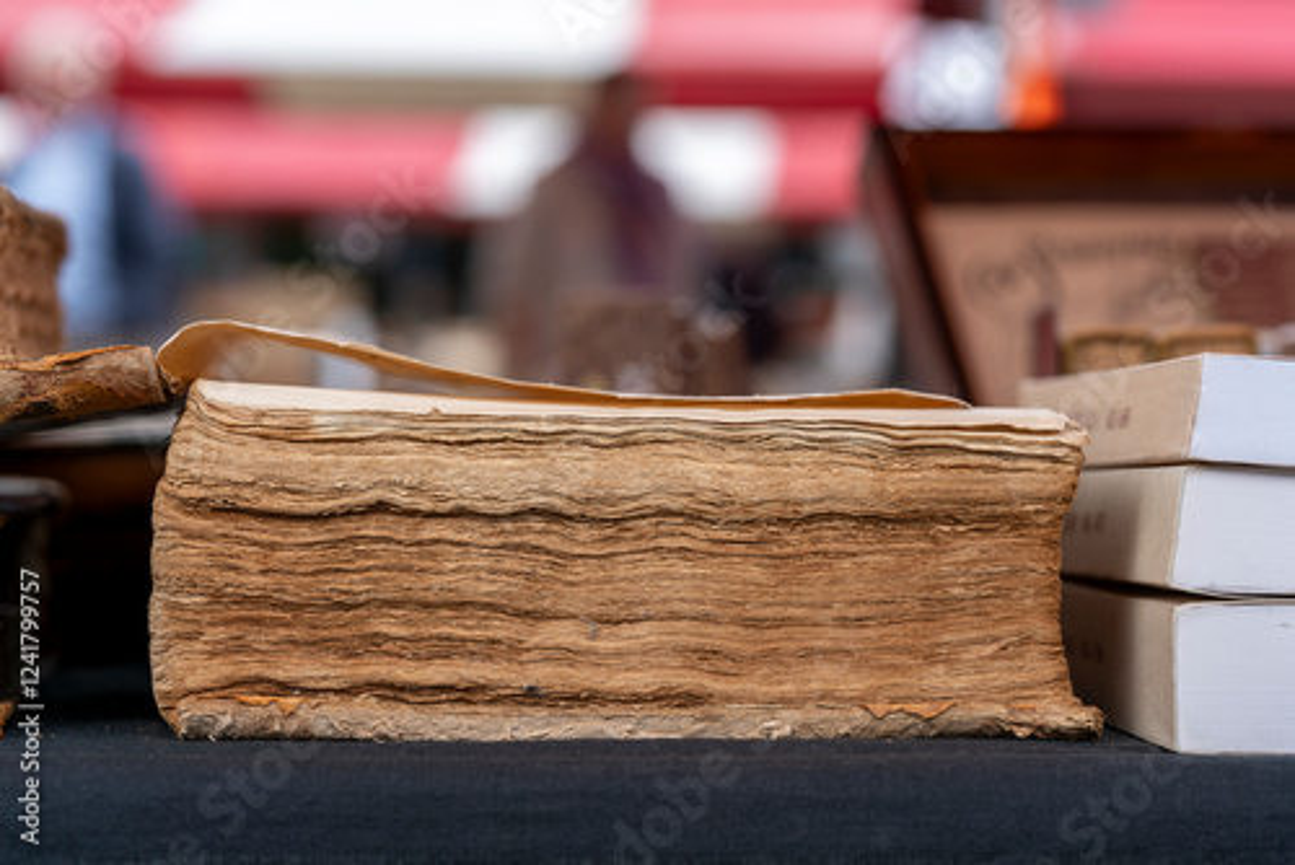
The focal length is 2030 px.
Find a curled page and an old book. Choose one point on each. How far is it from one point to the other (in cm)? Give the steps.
Curled page: pixel (470, 384), depth ≈ 51.1 cm
Old book: pixel (609, 560), depth ≈ 47.7 cm
Difference in the image plane ≈ 5.5 cm
Depth difference = 51.1 − 47.7 = 3.4 cm
Total distance = √(difference in the image plane² + depth difference²) = √(5.5² + 3.4²) = 6.5 cm
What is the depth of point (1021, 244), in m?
0.699
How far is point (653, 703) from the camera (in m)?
0.480
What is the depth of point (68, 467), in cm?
64.3
